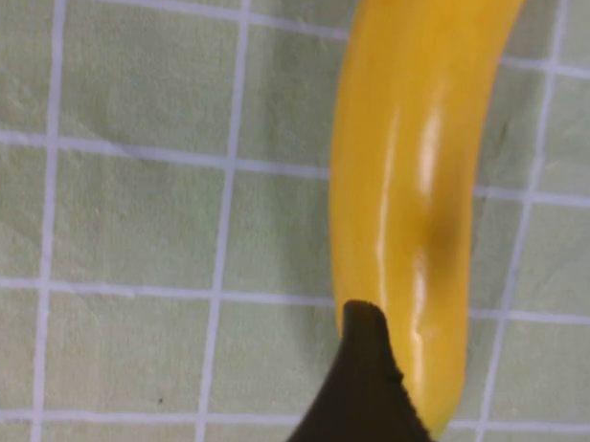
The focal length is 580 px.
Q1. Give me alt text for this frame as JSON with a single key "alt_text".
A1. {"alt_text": "Yellow toy-like banana on a green surface with pale grid lines, with a dark gripper tip at the bottom edge"}

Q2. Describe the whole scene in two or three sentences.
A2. The camera looks down at a green surface crossed by pale purple-white grid lines. A shiny yellow-orange banana lies on the right side and runs out of the top of the frame. A dark, out-of-focus piece, probably the gripper's finger, pokes in from the bottom and covers part of it.

Q3. Quick one: the banana at (x=415, y=183) or the spot at pixel (x=76, y=232), which is farther out from the camera?
A3. The spot at pixel (x=76, y=232).

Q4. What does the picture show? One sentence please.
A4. A smooth yellow banana, likely a fake one, lies on a green surface marked with a pale grid, with a blurry dark gripper part in front of it.

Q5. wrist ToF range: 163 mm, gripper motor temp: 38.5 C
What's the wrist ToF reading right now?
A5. The wrist ToF range reads 163 mm.

Q6. is the spot at pixel (x=444, y=45) more distant from the lens than the spot at pixel (x=518, y=96)
Return a boolean.
A6. False

